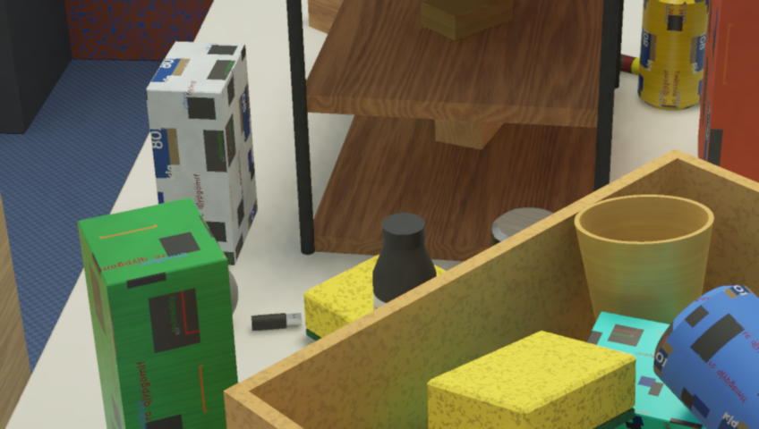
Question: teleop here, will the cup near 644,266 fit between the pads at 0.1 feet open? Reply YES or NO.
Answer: NO

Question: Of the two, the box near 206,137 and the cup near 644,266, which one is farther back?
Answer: the box

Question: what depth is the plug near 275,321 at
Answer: 4.0 feet

